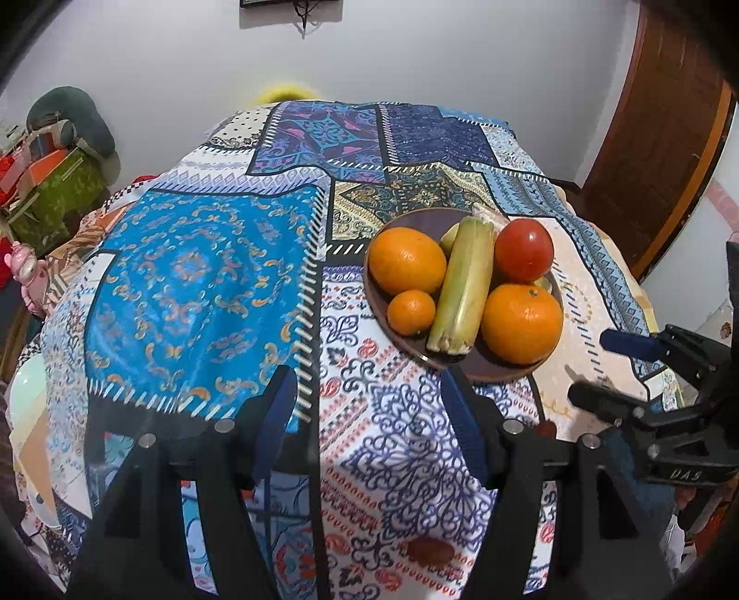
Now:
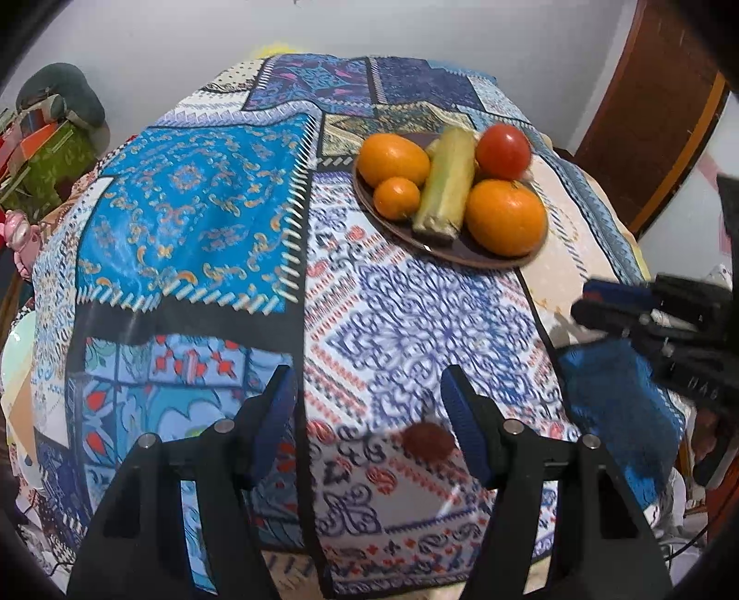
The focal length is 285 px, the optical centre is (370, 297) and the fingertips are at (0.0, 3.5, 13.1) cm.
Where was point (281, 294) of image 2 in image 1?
[294, 413]
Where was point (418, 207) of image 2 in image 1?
[433, 323]
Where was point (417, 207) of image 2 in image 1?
[431, 323]
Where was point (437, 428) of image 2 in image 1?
[439, 539]
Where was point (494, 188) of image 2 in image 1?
[512, 299]
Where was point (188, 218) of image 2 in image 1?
[194, 316]
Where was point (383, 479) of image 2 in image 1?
[390, 579]
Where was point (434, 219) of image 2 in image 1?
[449, 341]
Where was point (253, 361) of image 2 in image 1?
[272, 484]
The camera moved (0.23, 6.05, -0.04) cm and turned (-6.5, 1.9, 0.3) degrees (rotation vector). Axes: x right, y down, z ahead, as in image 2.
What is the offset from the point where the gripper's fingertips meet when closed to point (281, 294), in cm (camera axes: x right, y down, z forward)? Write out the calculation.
Same point in image 1: (294, 413)
Lens distortion: too large to triangulate
Estimated depth ≈ 18.0 cm
Right of the camera ≈ -5.8 cm
Down from the camera ≈ -0.2 cm
From the fingertips = (right, down, depth) − fingertips = (-5.8, -0.2, 18.0) − (0.0, 3.5, 13.1) = (-5.8, -3.7, 4.9) cm
Between the fingers? no
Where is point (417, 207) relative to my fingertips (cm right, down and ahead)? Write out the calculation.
Same point in image 1: (431, 323)
Lens distortion: small
Without the rotation = (431, 323) rotated by (6.5, -1.9, -0.3) degrees = (421, 290)
Shift in y = 290 − 207 = 83 px
Pixels from centre = 290 − 297 = -7 px
Depth = (focal length × move down − pixels from centre × move ahead) ÷ shift = (285 × 6.05 − (-7) × (-0.04)) ÷ 83 = (1724.25 − 0.28) ÷ 83 = 1723.97 ÷ 83 = 20.8 cm
Right of the camera ≈ 3.5 cm
Down from the camera ≈ -6.8 cm
From the fingertips = (right, down, depth) − fingertips = (3.5, -6.8, 20.8) − (0.0, 3.5, 13.1) = (3.5, -10.3, 7.7) cm
Between the fingers? no
